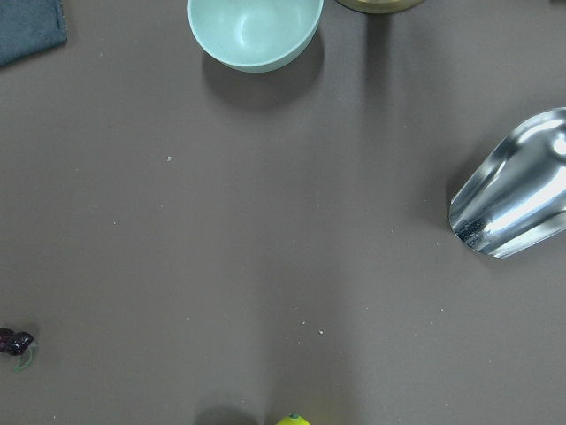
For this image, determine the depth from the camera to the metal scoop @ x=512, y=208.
roughly 36.8 cm
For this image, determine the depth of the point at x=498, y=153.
roughly 36.5 cm
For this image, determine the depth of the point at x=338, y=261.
roughly 41.3 cm
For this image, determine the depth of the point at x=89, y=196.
roughly 46.9 cm
